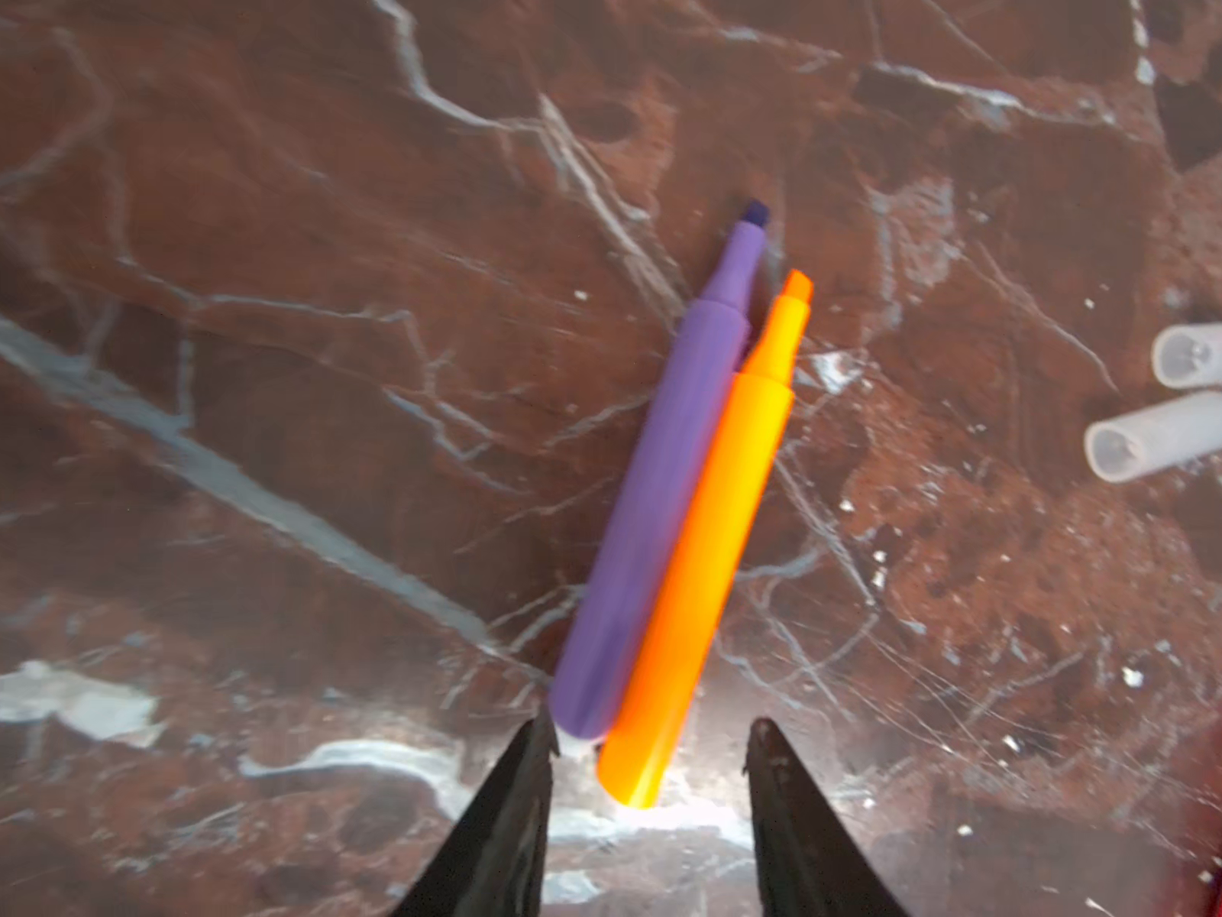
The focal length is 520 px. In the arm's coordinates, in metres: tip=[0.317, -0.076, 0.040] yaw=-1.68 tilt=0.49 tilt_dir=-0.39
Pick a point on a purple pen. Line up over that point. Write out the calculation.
Purple pen: pixel (660, 482)
Going straight down, the gripper lands at: (631, 701)
Error right in the picture ~ 0.006 m
Error up in the picture ~ 0.045 m
Picture right, in the arm's axes = (cos(yaw), sin(yaw)) = (cos(-1.68), sin(-1.68)) = (-0.109, -0.994)
Picture up, in the arm's axes = (-sin(yaw), cos(yaw)) = (0.994, -0.109)
Move = error right * picture right + error up * picture up = 0.006 * (-0.109, -0.994) + 0.045 * (0.994, -0.109) = (0.044, -0.011) m
Target = tip + move = (0.317, -0.076) + (0.044, -0.011) = (0.361, -0.087) m
Distance to move = sqrt(0.044**2 + (-0.011)**2) = 0.045 m
Already lined up (within 0.02 m)? 0.045 >= 0.02, so no
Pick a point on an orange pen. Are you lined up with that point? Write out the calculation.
Orange pen: pixel (639, 746)
Going straight down, the gripper lands at: (631, 701)
Error right in the picture ~ 0.002 m
Error up in the picture ~ -0.010 m
Picture right, in the arm's axes = (cos(yaw), sin(yaw)) = (cos(-1.68), sin(-1.68)) = (-0.109, -0.994)
Picture up, in the arm's axes = (-sin(yaw), cos(yaw)) = (0.994, -0.109)
Move = error right * picture right + error up * picture up = 0.002 * (-0.109, -0.994) + (-0.010) * (0.994, -0.109) = (-0.010, -0.001) m
Target = tip + move = (0.317, -0.076) + (-0.010, -0.001) = (0.307, -0.077) m
Distance to move = sqrt((-0.010)**2 + (-0.001)**2) = 0.010 m
Lined up (within 0.02 m)? 0.010 < 0.02, so yes
